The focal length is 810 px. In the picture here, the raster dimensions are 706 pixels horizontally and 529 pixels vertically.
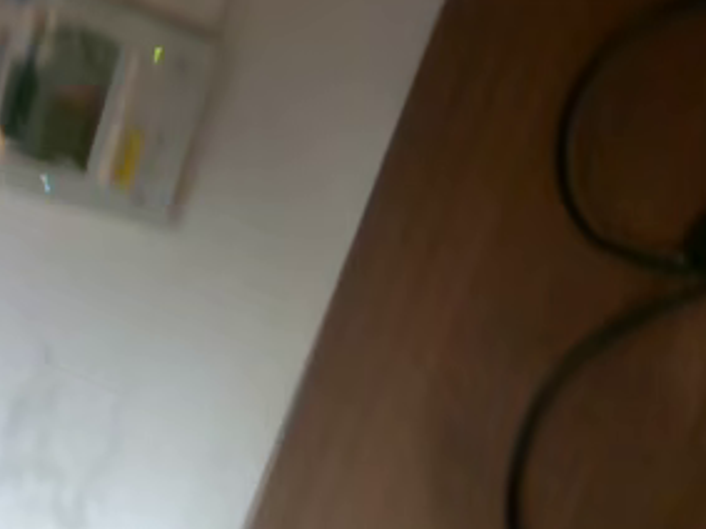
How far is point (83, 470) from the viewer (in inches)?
23.40

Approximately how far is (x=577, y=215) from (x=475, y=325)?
9.4 centimetres

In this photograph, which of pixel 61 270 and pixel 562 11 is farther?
pixel 61 270

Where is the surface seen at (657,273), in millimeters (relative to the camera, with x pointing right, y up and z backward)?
(147, -4, -379)

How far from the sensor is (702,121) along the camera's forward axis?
380 mm

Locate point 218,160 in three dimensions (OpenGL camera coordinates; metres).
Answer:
(-0.089, 0.069, -0.569)

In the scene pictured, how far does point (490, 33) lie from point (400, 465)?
0.29 metres

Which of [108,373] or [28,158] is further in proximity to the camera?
[108,373]

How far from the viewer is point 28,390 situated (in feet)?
1.84

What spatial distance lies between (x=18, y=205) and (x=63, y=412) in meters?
0.15

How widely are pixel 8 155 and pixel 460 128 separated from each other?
0.918ft

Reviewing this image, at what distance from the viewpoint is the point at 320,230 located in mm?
618

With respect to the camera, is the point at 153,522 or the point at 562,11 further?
the point at 153,522

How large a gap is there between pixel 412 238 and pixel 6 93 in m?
0.26

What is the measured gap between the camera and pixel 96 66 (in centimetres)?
51.4

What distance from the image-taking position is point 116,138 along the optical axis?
0.53 meters

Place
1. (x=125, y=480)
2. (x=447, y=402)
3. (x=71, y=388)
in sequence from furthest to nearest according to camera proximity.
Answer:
(x=125, y=480) → (x=71, y=388) → (x=447, y=402)

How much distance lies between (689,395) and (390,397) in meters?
0.24

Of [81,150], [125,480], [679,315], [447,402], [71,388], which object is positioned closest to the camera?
[679,315]

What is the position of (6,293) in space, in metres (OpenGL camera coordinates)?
(-0.217, -0.020, -0.536)

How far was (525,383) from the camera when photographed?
1.433ft

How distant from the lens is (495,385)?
45.6 centimetres

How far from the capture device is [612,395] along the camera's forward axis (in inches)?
15.09
